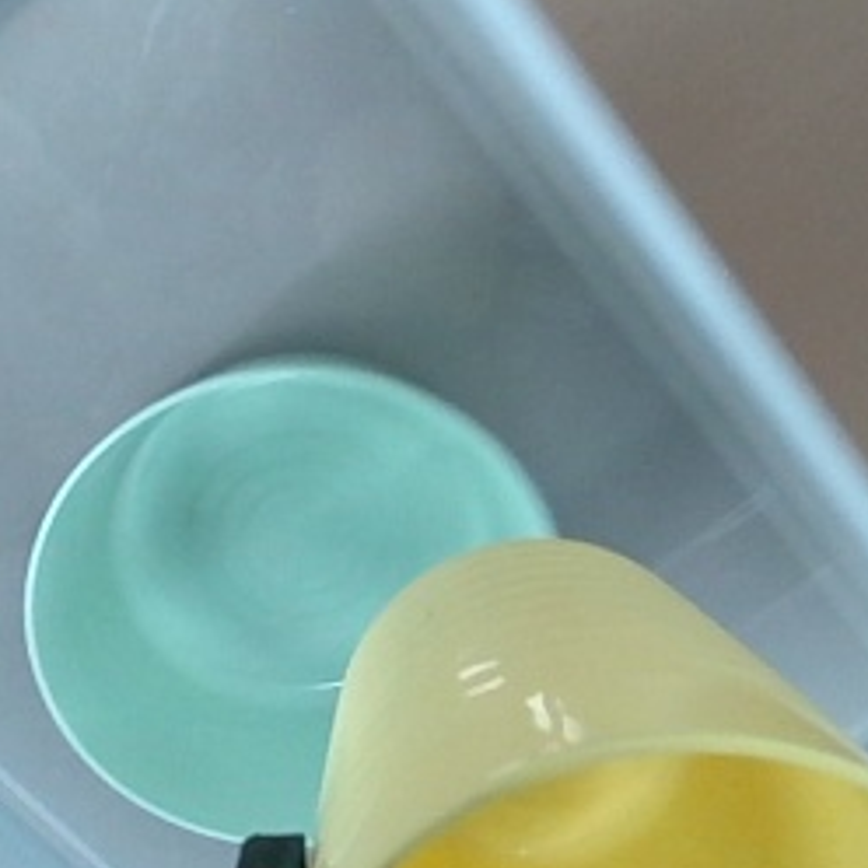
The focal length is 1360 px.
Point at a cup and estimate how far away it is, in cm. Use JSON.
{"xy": [222, 547], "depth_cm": 35.3}
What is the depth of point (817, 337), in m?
0.342
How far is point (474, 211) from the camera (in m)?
0.327
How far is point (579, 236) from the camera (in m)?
0.330
